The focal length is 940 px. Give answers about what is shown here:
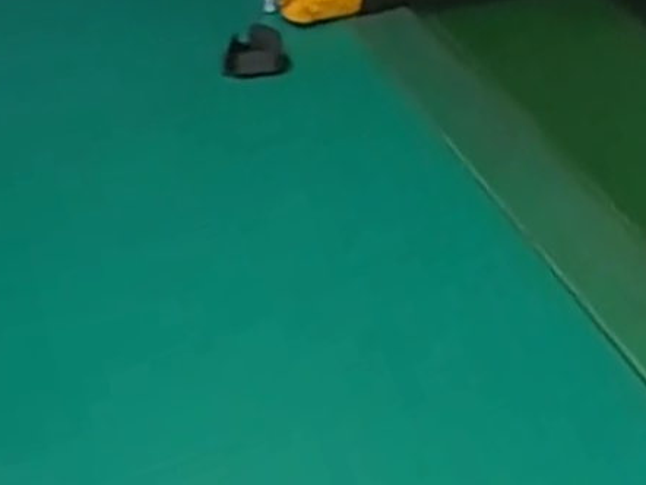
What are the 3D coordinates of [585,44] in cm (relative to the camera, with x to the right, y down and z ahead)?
(20.2, -15.3, 72.5)

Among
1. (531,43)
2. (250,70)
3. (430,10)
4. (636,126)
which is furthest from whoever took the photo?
(636,126)

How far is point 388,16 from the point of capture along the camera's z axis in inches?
24.55

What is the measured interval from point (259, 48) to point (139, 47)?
1.587ft

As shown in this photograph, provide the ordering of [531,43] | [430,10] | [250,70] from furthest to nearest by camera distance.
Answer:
[531,43], [430,10], [250,70]

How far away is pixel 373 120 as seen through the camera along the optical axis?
0.730 m

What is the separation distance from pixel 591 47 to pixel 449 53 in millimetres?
135

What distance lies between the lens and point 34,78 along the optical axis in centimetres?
91.8

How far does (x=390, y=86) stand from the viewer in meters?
0.686

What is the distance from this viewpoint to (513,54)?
69.7cm

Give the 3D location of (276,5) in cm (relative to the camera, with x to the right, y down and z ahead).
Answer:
(-3.0, -15.6, 60.6)

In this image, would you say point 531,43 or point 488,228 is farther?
point 488,228

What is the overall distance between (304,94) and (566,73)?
0.206m

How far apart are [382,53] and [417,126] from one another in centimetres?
8.7

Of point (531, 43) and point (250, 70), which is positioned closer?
point (250, 70)

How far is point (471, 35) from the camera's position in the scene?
2.173 feet

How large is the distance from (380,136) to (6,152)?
494 millimetres

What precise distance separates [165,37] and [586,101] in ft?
1.449

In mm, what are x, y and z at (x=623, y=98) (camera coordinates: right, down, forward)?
(244, -118, 772)

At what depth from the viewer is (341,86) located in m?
0.695

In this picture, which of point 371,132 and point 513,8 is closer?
point 513,8

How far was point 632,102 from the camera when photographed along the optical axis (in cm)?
77.7

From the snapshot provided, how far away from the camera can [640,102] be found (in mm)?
781
